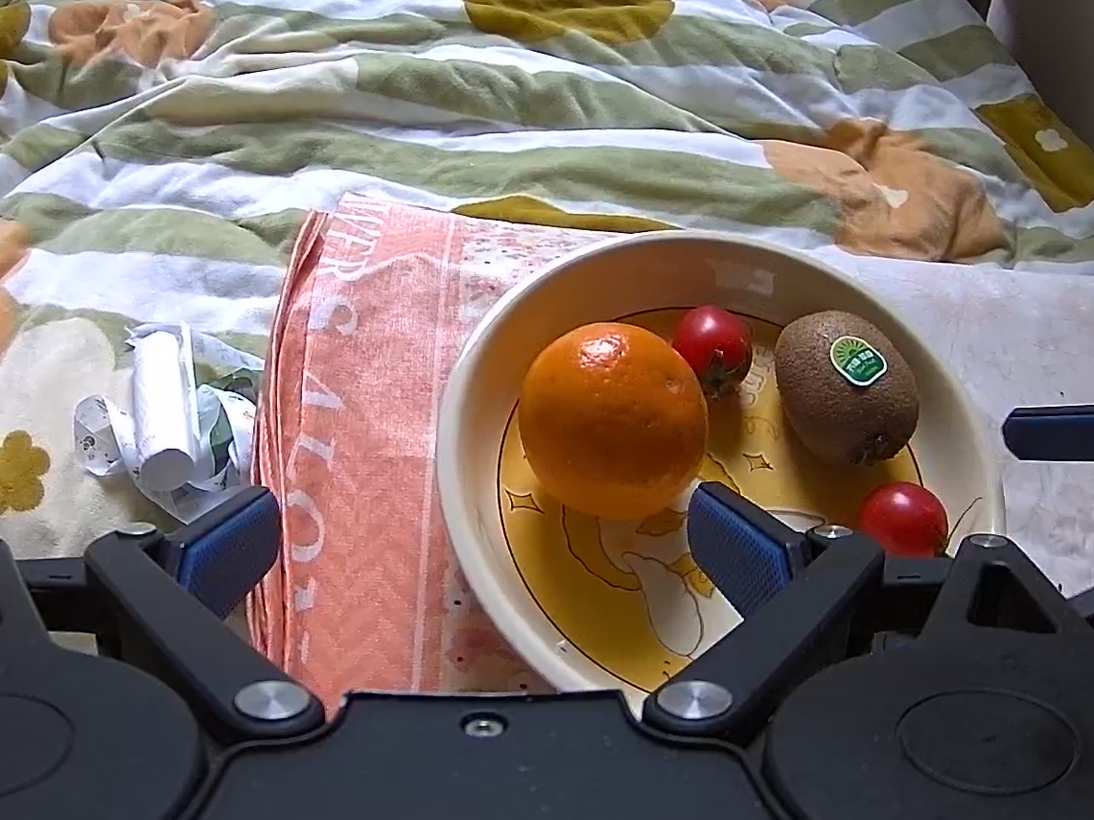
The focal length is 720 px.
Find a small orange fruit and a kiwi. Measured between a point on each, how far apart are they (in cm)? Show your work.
Small orange fruit: pixel (615, 410), depth ≈ 20.1 cm
Kiwi: pixel (849, 422), depth ≈ 22.0 cm
Gap in the image plane ≈ 8.7 cm
Depth gap = 22.0 - 20.1 = 1.9 cm
Straight-line distance = √(gap in the image plane² + depth gap²) = √(8.7² + 1.9²) = 8.9 cm
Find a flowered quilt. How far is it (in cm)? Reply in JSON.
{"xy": [76, 141], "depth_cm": 70.5}
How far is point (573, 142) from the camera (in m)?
0.675
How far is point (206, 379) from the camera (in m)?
0.498
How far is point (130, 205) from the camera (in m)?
0.652
